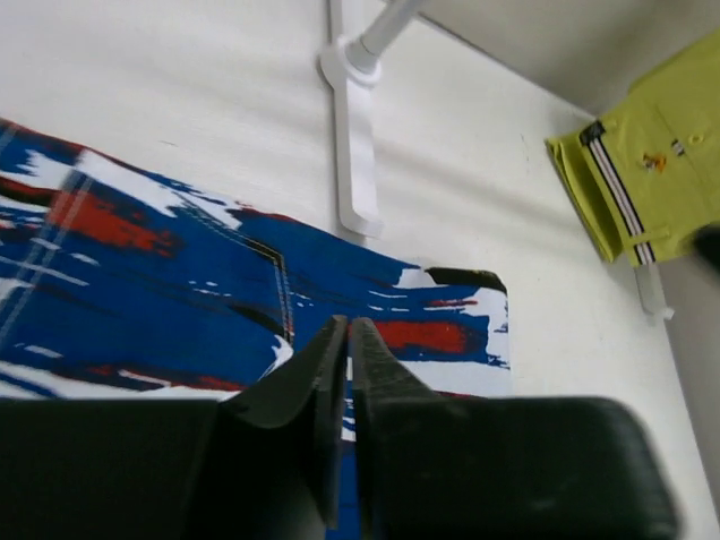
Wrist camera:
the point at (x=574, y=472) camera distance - 3.0 centimetres.
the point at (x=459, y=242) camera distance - 46.6 centimetres.
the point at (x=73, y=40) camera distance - 31.6 centimetres.
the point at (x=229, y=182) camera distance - 34.6 centimetres.
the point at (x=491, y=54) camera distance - 67.0 centimetres.
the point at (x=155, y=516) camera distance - 2.9 centimetres.
